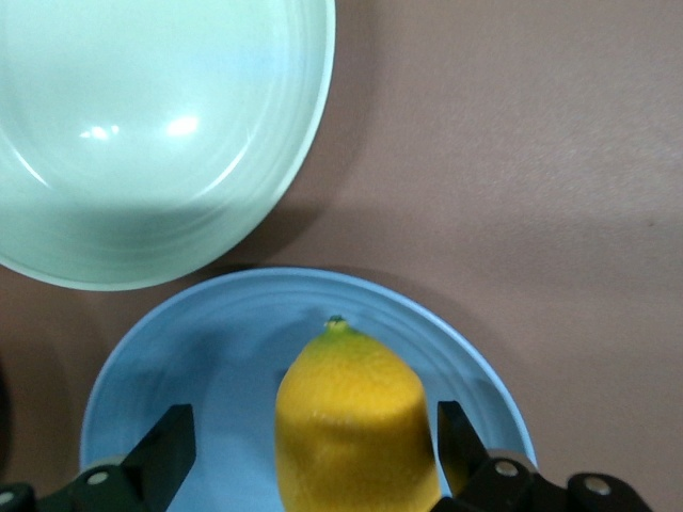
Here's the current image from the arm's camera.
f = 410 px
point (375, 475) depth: 129 mm.
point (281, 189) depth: 157 mm.
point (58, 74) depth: 180 mm.
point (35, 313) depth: 210 mm.
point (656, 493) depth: 180 mm.
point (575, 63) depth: 160 mm.
